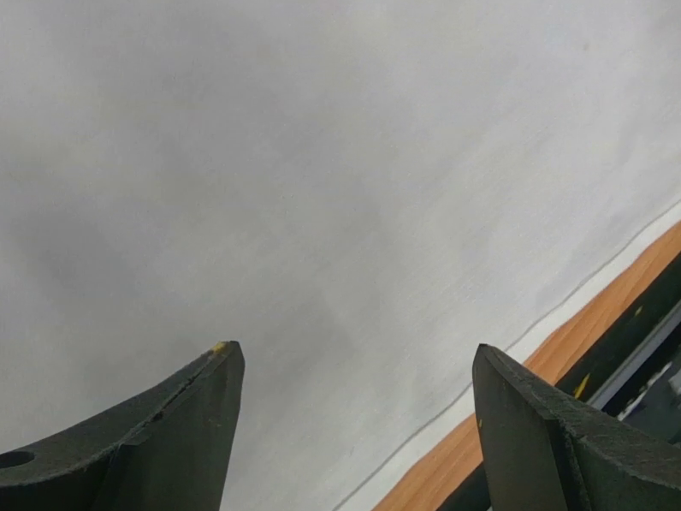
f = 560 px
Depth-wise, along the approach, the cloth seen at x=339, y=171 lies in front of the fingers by 2.8 in.
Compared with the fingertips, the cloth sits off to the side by 0.3 in to the left.
